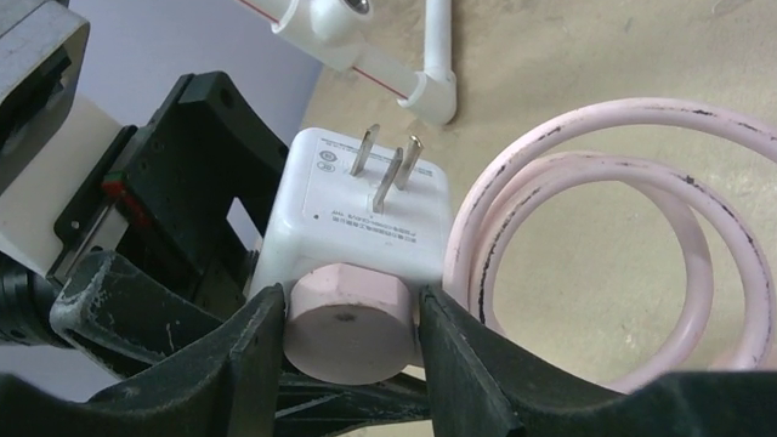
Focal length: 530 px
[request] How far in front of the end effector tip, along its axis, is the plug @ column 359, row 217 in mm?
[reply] roughly 20 millimeters
